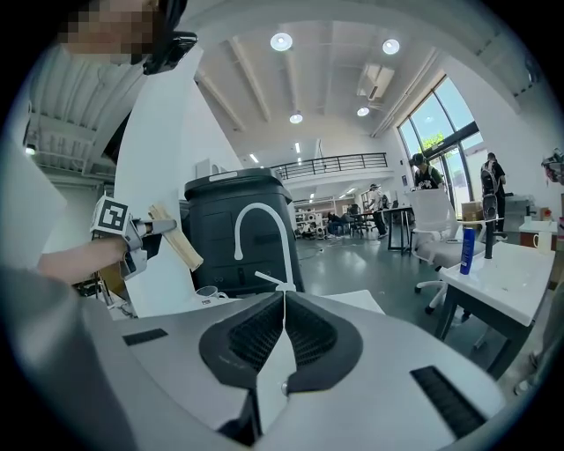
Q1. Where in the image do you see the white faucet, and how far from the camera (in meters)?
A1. (x=261, y=207), 0.36 m

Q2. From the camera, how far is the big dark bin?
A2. 0.58 m

